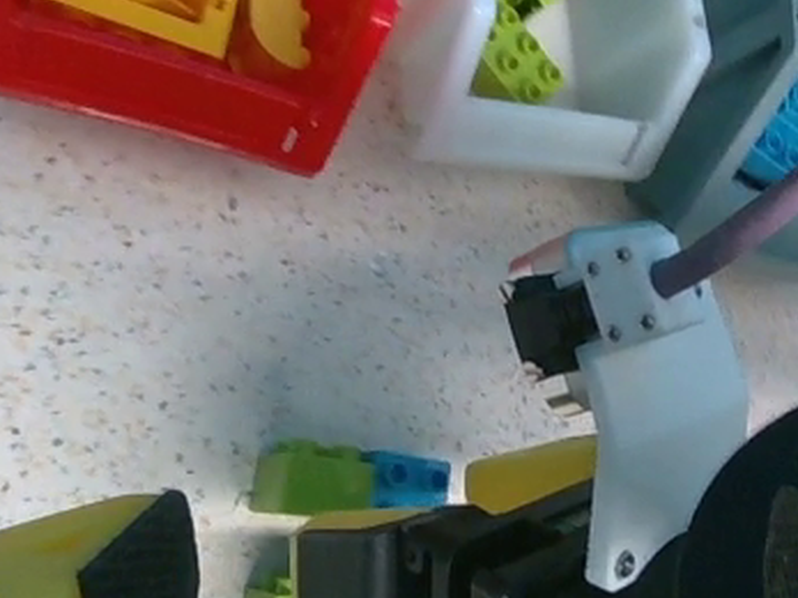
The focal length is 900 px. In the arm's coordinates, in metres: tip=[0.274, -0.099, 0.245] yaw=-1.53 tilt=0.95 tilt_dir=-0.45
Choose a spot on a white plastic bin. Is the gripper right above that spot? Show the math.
White plastic bin: at (541, 143)
Where the gripper would land: (77, 526)
Gap right in the image ≈ 0.154 m
Gap up in the image ≈ 0.153 m
Image right, in the arm's axes = (cos(yaw), sin(yaw)) = (cos(-1.53), sin(-1.53)) = (0.041, -0.999)
Image up, in the arm's axes = (-sin(yaw), cos(yaw)) = (0.999, 0.041)
Move = gap right × image right + gap up × image up = 0.154 × (0.041, -0.999) + 0.153 × (0.999, 0.041) = (0.159, -0.148) m
Goal = tip + move = (0.274, -0.099) + (0.159, -0.148) = (0.433, -0.247) m
Distance to move = √(0.159² + (-0.148)²) = 0.217 m
Lined up (within 0.02 m)? 0.217 ≥ 0.02, so no
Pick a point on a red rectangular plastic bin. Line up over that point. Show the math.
Red rectangular plastic bin: at (127, 79)
Where the gripper would land: (77, 526)
Gap right in the image ≈ -0.010 m, after correcting for the viewing angle (in raw pixels, the point is right of the landing spot)
Gap up in the image ≈ 0.138 m
Image right, in the arm's axes = (cos(yaw), sin(yaw)) = (cos(-1.53), sin(-1.53)) = (0.041, -0.999)
Image up, in the arm's axes = (-sin(yaw), cos(yaw)) = (0.999, 0.041)
Move = gap right × image right + gap up × image up = -0.010 × (0.041, -0.999) + 0.138 × (0.999, 0.041) = (0.137, 0.016) m
Goal = tip + move = (0.274, -0.099) + (0.137, 0.016) = (0.411, -0.083) m
Distance to move = √(0.137² + 0.016²) = 0.138 m
Lined up to begin with (within 0.02 m)? 0.138 ≥ 0.02, so no
